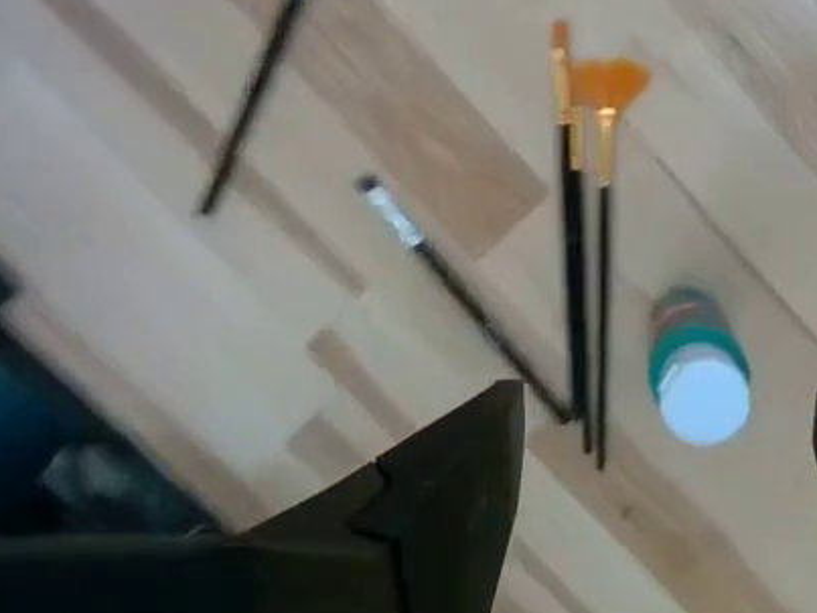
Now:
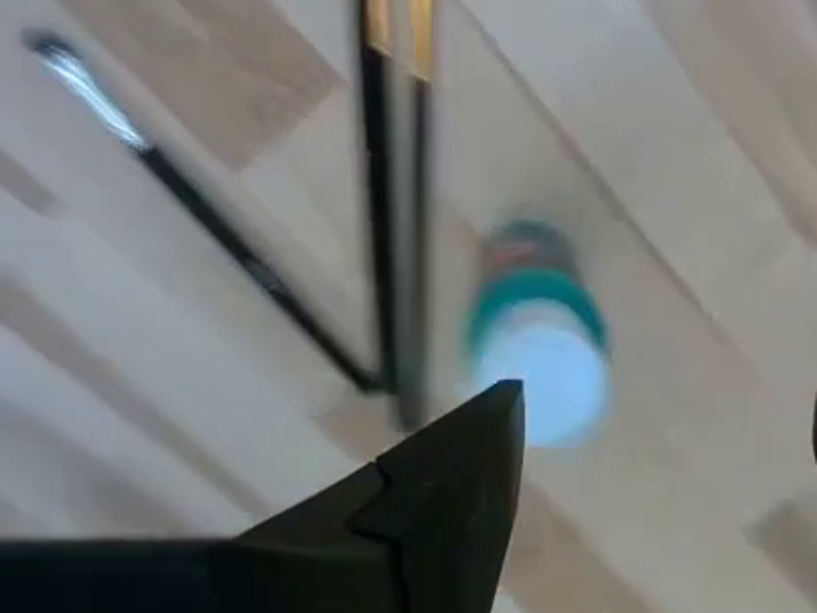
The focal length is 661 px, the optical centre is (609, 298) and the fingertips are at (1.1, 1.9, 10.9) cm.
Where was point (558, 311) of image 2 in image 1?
[713, 351]
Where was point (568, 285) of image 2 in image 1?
[719, 332]
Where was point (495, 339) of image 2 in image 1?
[671, 369]
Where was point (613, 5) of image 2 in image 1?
[745, 119]
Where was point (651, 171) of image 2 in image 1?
[781, 242]
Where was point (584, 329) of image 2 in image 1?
[733, 364]
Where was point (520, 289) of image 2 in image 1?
[683, 336]
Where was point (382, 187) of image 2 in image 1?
[577, 265]
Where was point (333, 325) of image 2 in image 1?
[541, 370]
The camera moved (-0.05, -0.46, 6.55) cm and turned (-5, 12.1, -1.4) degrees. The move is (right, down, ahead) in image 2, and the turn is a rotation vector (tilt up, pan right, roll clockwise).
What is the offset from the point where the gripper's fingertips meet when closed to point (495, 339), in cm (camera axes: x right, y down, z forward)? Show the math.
In image 1: (671, 369)
Lens distortion: small
With the camera's turn undone = (671, 369) rotated by (5, -12.1, 1.4) degrees = (530, 311)
Disparity in x = 530 - 495 = 35 px
Pixels from centre = 530 - 609 = -79 px
Depth = (focal length * move right - pixels from centre * move ahead) / disparity = (661 * (-0.05) - (-79) * 6.55) / 35 = (-33.05 - (-517.45)) / 35 = 484.4 / 35 = 13.8 cm
Right of the camera = (x - centre x) * depth / focal length = (495 - 609) * 13.8 / 661 = -2.4 cm
Down from the camera = (y - centre y) * depth / focal length = (339 - 298) * 13.8 / 661 = 0.9 cm
From the fingertips = (right, down, depth) - fingertips = (-2.4, 0.9, 13.8) - (1.1, 1.9, 10.9) = (-3.5, -1.0, 2.9) cm
Between the fingers? no
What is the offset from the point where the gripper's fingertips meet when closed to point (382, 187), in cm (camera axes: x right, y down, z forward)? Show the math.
In image 1: (577, 265)
Lens distortion: small
With the camera's turn undone = (577, 265) rotated by (5, -12.1, 1.4) degrees = (434, 202)
Disparity in x = 434 - 382 = 52 px
Pixels from centre = 434 - 609 = -175 px
Depth = (focal length * move right - pixels from centre * move ahead) / disparity = (661 * (-0.05) - (-175) * 6.55) / 52 = (-33.05 - (-1146.25)) / 52 = 1113.2 / 52 = 21.4 cm
Right of the camera = (x - centre x) * depth / focal length = (382 - 609) * 21.4 / 661 = -7.3 cm
Down from the camera = (y - centre y) * depth / focal length = (187 - 298) * 21.4 / 661 = -3.6 cm
From the fingertips = (right, down, depth) - fingertips = (-7.3, -3.6, 21.4) - (1.1, 1.9, 10.9) = (-8.4, -5.5, 10.5) cm
Between the fingers? no
